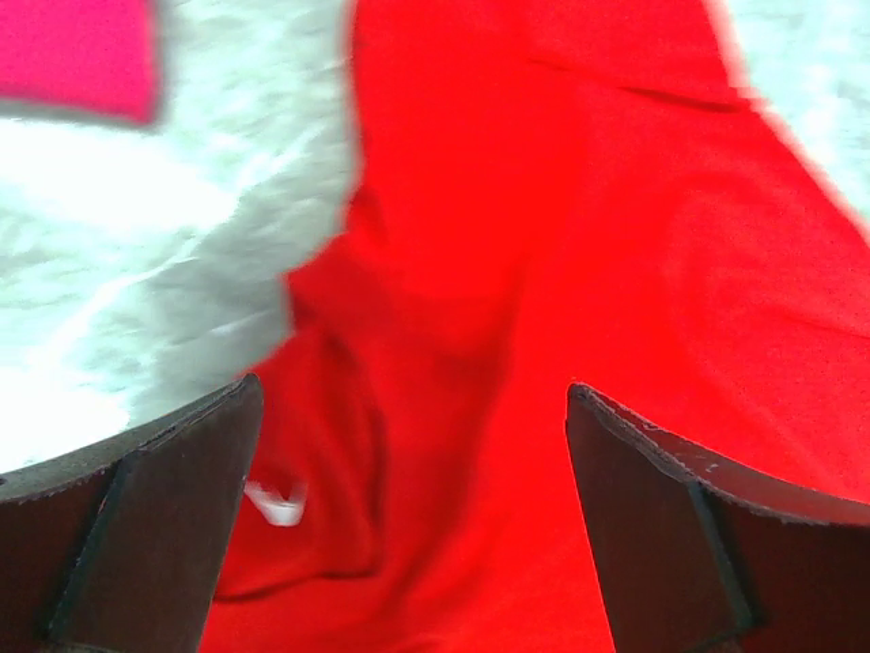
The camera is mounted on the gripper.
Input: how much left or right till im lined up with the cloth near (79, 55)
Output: Best guess: 0.095 metres left.
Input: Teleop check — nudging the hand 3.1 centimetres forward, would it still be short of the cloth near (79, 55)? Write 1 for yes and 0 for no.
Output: 1
